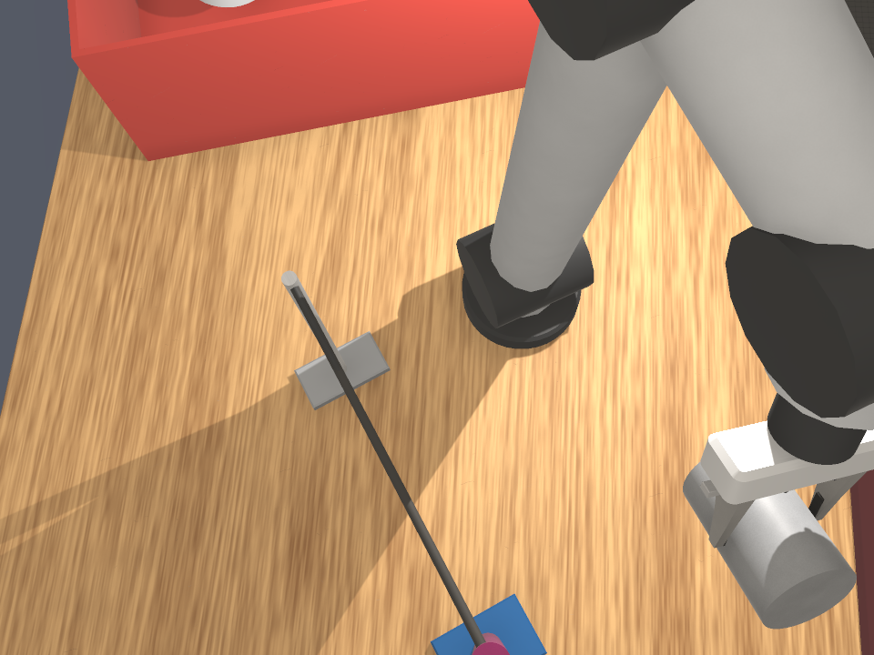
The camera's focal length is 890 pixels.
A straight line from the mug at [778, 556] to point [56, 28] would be 62 inches long.
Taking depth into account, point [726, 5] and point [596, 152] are 8 inches apart.
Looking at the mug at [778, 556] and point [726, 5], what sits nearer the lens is point [726, 5].
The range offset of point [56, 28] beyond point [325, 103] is 22 inches.
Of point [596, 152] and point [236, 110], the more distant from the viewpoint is point [236, 110].
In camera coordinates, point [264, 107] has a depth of 42 inches.
